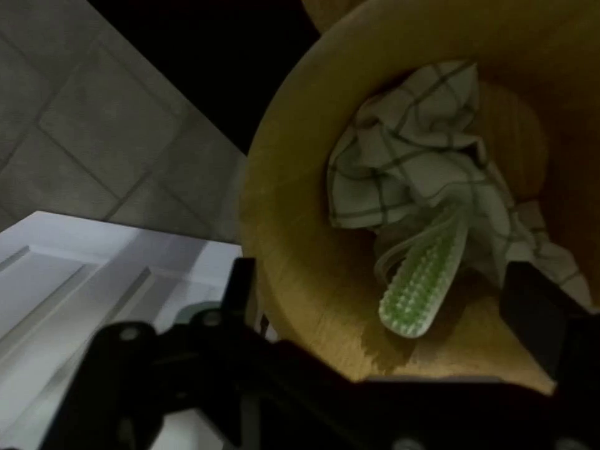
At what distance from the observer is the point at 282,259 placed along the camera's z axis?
12.48 inches

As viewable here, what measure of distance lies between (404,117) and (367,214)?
0.073 meters

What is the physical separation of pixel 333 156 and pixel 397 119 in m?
0.055

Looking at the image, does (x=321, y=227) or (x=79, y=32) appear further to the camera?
(x=79, y=32)

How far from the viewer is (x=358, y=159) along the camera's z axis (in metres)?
0.338

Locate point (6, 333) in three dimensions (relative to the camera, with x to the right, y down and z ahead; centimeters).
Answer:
(-60.9, 22.5, 94.0)

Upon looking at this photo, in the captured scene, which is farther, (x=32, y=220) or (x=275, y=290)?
(x=32, y=220)

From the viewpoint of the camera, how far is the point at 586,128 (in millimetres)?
334

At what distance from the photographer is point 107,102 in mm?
1200

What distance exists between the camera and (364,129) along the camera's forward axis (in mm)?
325

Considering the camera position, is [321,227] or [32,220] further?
[32,220]

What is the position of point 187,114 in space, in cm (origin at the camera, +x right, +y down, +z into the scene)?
(-29.2, -28.7, 118.2)

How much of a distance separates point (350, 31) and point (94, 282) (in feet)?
3.428

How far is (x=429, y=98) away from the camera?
1.066 feet

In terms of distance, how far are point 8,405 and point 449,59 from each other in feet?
2.928

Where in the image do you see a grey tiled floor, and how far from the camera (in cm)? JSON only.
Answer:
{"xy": [45, 119], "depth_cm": 124.7}

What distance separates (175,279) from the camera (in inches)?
44.90

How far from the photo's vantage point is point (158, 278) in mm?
1141
